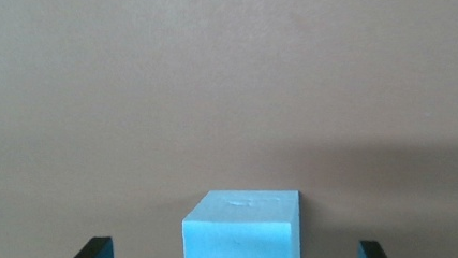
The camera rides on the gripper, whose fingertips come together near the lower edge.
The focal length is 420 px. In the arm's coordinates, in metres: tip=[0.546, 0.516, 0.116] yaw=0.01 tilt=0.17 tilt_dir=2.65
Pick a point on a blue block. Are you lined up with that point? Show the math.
Blue block: at (241, 257)
Where the gripper would land: (275, 180)
Gap right in the image ≈ -0.009 m
Gap up in the image ≈ -0.024 m
Image right, in the arm's axes = (cos(yaw), sin(yaw)) = (cos(0.01), sin(0.01)) = (1.000, 0.010)
Image up, in the arm's axes = (-sin(yaw), cos(yaw)) = (-0.010, 1.000)
Move = gap right × image right + gap up × image up = -0.009 × (1.000, 0.010) + (-0.024) × (-0.010, 1.000) = (-0.009, -0.024) m
New position = tip + move = (0.546, 0.516) + (-0.009, -0.024) = (0.537, 0.492) m
Distance to move = √((-0.009)² + (-0.024)²) = 0.026 m
Lined up (within 0.02 m)? 0.026 ≥ 0.02, so no
